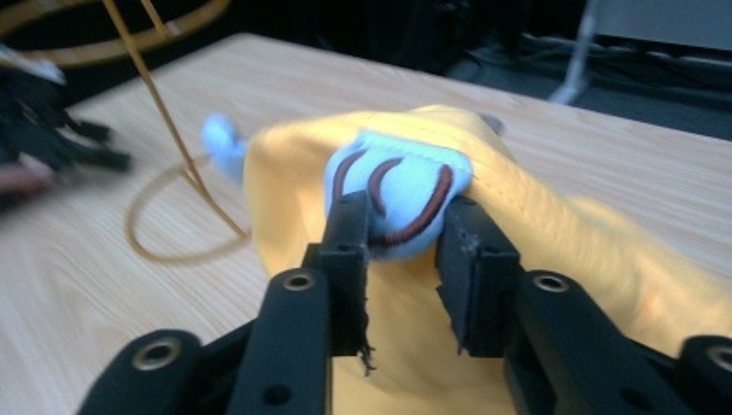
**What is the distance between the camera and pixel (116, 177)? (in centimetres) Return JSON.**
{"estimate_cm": 42.8}

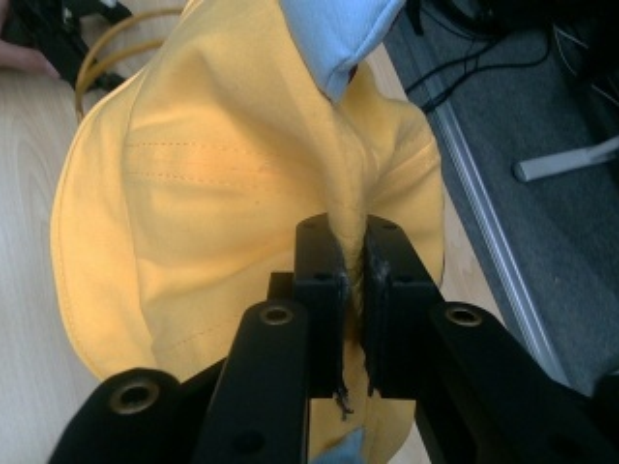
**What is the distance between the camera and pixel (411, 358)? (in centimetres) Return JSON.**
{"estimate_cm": 8.1}

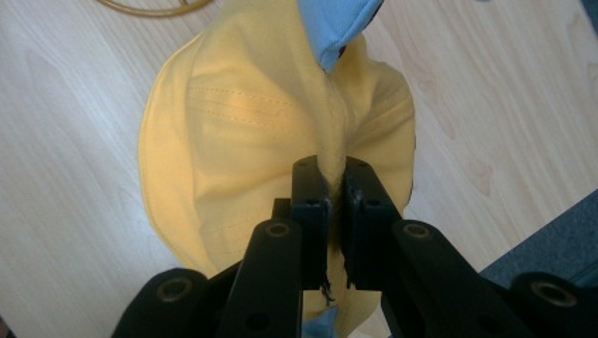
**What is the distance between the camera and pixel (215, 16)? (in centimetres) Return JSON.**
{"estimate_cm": 26.0}

